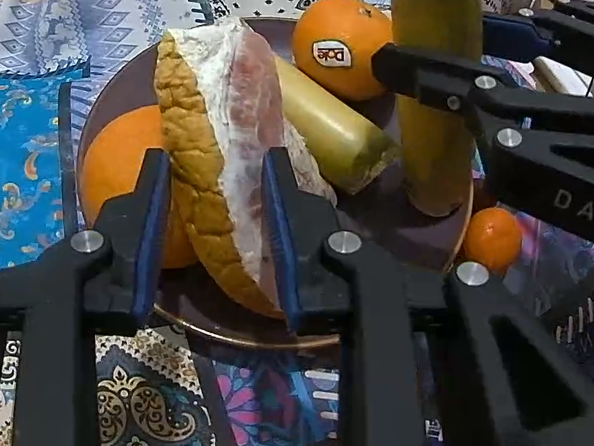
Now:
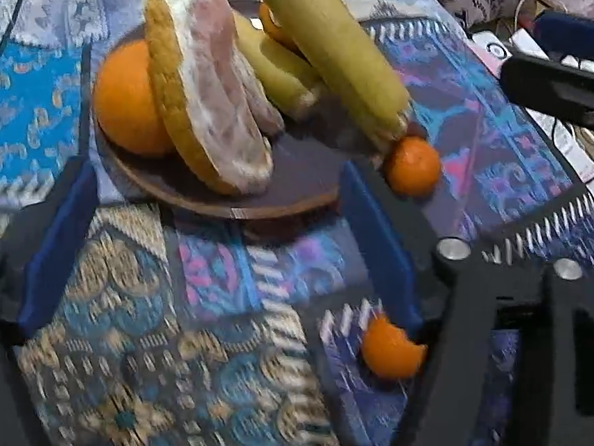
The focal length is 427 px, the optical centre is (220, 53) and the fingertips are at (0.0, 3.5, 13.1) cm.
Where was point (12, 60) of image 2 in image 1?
out of view
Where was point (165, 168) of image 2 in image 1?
[187, 279]
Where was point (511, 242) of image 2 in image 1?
[581, 307]
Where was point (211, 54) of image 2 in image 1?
[260, 143]
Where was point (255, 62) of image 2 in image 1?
[304, 127]
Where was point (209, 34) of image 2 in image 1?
[255, 111]
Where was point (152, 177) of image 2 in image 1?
[173, 300]
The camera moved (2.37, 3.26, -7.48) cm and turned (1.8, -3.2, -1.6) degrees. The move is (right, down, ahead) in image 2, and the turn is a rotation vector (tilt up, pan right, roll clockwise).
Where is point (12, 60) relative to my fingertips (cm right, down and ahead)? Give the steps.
Same point in image 1: out of view, so can't triangulate
Estimated depth ≈ 30.1 cm
Right of the camera ≈ -16.1 cm
Down from the camera ≈ 0.5 cm
Offset = (right, down, depth) - fingertips = (-16.1, 0.5, 30.1) - (0.0, 3.5, 13.1) = (-16.1, -3.0, 17.0) cm
Would closing now pinch that exact spot? no
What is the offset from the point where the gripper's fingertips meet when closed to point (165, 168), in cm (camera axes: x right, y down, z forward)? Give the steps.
Same point in image 1: (187, 279)
Lens distortion: too large to triangulate
Estimated depth ≈ 22.8 cm
Right of the camera ≈ -3.1 cm
Down from the camera ≈ 6.3 cm
Offset = (right, down, depth) - fingertips = (-3.1, 6.3, 22.8) - (0.0, 3.5, 13.1) = (-3.1, 2.8, 9.7) cm
Would closing now pinch that exact spot? no
